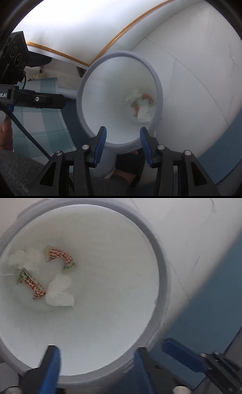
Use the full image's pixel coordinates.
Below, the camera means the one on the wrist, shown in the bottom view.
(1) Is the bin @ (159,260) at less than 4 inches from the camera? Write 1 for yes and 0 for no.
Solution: 0
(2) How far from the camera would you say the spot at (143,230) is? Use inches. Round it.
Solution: 8 inches
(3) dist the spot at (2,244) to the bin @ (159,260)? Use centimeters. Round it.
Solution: 16 centimeters
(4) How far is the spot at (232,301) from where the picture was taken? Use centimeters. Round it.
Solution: 48 centimeters
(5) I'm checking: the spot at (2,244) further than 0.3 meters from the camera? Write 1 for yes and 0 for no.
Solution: 0
